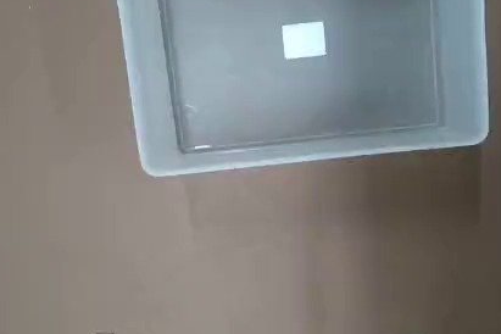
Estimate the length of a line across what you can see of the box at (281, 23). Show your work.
Real size ≈ 32.5 cm
Endpoints: (123, 40), (484, 3)
Apparent size = √((484 − 123)² + (40 − 3)²) = 363 px
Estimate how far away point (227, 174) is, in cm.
54.5
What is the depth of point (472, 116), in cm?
45.0
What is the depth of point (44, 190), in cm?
55.1
